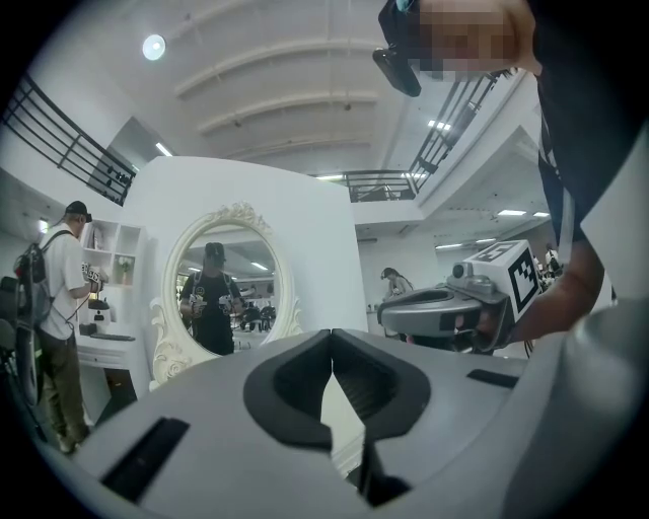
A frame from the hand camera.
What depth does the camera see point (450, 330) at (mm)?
93 millimetres
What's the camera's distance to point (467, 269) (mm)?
142 millimetres
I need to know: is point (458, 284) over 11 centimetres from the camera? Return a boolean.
true
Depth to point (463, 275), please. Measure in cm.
14.4 centimetres
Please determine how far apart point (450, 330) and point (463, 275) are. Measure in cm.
9.0 centimetres
